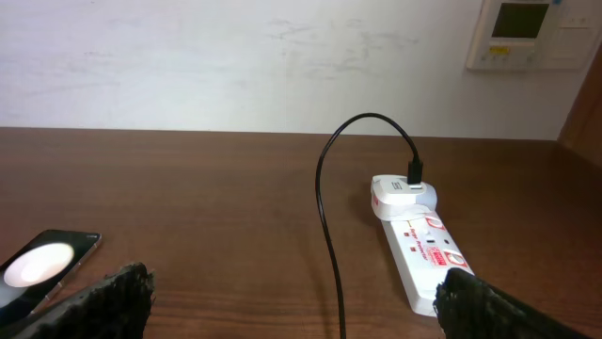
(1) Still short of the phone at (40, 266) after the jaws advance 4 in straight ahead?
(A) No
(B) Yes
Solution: B
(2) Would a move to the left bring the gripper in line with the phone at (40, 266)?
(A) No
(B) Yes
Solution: B
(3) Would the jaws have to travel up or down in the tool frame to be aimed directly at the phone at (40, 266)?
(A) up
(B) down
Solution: B
